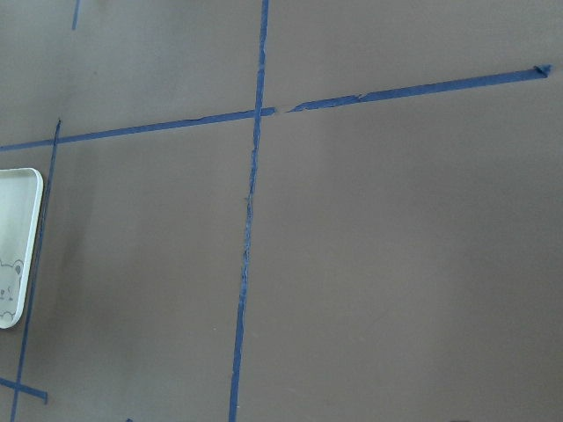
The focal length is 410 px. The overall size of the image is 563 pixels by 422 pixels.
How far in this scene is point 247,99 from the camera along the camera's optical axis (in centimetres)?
51.9

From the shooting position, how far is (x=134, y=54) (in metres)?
0.63

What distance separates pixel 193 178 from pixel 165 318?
0.18m

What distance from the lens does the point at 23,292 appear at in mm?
659

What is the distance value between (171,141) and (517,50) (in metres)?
0.42

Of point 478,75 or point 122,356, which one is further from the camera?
point 122,356

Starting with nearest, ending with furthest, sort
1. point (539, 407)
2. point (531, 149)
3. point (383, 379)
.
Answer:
point (539, 407) < point (531, 149) < point (383, 379)

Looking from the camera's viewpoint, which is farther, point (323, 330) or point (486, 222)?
point (323, 330)

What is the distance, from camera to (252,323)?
46.3cm

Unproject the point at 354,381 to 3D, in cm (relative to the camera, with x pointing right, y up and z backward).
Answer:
(7.1, -16.9, -40.1)

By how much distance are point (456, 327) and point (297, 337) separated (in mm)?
160

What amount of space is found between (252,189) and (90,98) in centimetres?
36.6

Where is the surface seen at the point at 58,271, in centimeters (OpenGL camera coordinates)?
(-34.9, -9.6, -63.3)

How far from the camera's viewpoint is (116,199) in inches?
23.63

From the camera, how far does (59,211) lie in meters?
0.66

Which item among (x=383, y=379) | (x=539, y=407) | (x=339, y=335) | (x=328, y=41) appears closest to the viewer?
(x=539, y=407)

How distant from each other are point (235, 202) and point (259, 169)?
5.1cm

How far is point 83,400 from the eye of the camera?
0.56 meters

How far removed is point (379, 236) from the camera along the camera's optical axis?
413mm

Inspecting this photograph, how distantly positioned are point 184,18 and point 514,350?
22.94 inches

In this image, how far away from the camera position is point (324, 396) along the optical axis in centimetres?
41.2

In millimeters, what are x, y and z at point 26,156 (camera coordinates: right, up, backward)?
(-457, 96, -725)
